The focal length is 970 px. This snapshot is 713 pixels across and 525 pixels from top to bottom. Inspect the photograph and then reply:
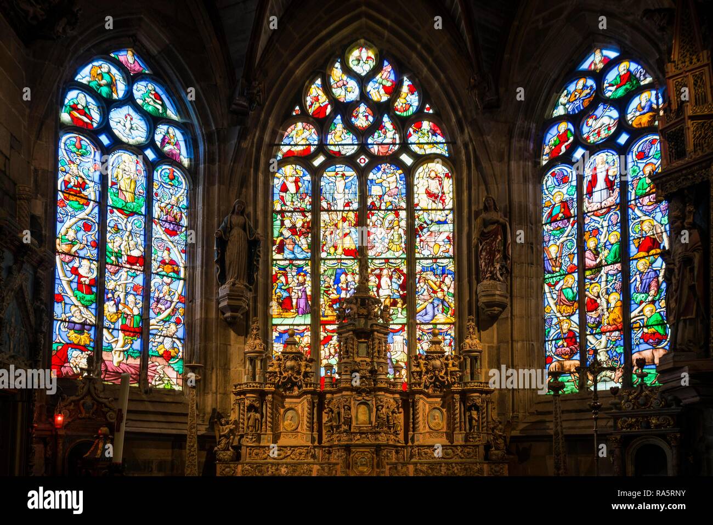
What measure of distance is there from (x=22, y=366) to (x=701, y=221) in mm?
10261

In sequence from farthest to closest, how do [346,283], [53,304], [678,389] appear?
[346,283]
[53,304]
[678,389]

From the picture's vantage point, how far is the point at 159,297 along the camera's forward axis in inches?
746

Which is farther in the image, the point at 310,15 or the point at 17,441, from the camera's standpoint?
the point at 310,15

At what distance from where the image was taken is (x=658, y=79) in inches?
672

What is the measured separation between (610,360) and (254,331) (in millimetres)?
6399

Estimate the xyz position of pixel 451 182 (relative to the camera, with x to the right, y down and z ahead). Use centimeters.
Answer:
(199, -166, 2033)

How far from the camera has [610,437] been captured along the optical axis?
15227 mm

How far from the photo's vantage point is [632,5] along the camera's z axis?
1769 centimetres

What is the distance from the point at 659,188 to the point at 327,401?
6456mm

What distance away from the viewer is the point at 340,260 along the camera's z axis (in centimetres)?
1995

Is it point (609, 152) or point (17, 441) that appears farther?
point (609, 152)

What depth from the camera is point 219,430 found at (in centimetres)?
1780

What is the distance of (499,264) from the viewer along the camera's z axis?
18.5 m

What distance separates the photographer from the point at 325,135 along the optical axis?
68.2 feet

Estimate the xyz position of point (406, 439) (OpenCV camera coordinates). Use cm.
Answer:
(85, 303, 1672)

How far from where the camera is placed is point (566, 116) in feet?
64.2

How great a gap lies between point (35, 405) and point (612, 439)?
887cm

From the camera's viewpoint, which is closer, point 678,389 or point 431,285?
point 678,389

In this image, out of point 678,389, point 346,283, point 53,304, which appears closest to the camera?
point 678,389

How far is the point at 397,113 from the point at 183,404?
7.61m

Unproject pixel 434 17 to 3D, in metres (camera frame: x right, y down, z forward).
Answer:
(1.64, -5.13, 20.45)

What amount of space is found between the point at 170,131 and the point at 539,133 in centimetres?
753
